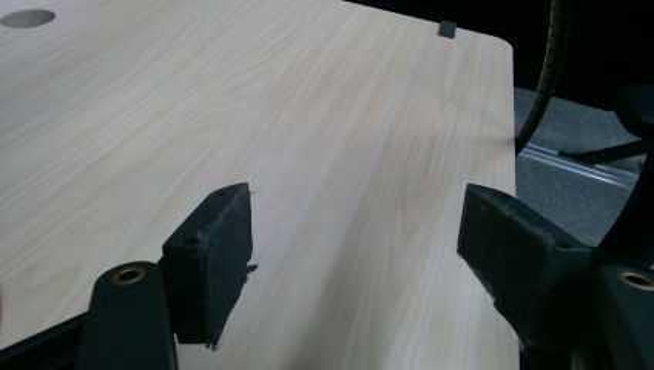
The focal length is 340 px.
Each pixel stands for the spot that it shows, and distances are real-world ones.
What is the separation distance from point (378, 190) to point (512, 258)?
16.2 cm

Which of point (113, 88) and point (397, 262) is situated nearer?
point (397, 262)

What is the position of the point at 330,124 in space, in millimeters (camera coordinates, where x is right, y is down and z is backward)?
(3, -52, -287)

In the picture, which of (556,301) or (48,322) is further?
(48,322)

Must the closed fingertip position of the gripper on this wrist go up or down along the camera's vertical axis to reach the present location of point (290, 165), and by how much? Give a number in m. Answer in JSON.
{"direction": "up", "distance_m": 0.022}

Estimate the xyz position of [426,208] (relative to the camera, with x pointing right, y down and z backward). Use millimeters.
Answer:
(69, 16, -234)

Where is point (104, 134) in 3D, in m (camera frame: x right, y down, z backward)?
(-0.170, -0.038, -0.253)

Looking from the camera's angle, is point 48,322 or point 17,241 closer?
point 48,322

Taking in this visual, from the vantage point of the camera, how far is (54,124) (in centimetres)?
25.5

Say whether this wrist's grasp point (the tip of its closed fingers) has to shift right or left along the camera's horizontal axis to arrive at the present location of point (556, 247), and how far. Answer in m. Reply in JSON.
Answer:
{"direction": "right", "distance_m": 0.037}

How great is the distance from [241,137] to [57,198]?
0.125 meters

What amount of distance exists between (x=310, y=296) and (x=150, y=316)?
13.5 centimetres

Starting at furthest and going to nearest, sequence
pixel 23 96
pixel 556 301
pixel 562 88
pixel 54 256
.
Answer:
pixel 562 88 > pixel 23 96 > pixel 54 256 > pixel 556 301

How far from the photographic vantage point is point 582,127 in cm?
155.9

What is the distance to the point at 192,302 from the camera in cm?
7.2

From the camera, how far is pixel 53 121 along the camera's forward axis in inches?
10.14

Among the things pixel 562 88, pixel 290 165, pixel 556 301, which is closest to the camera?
pixel 556 301

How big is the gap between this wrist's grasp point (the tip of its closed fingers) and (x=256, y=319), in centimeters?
9.8

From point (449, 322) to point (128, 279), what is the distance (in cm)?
16.7

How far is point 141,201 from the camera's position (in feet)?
0.708

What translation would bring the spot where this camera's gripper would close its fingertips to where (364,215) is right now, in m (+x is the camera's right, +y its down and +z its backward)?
(0.016, 0.013, -0.112)

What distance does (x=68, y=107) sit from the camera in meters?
0.270

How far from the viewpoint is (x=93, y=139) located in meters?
0.248

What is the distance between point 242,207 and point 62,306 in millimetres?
146

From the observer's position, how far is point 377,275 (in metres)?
0.197

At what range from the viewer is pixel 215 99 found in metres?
0.294

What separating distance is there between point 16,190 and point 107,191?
0.055 meters
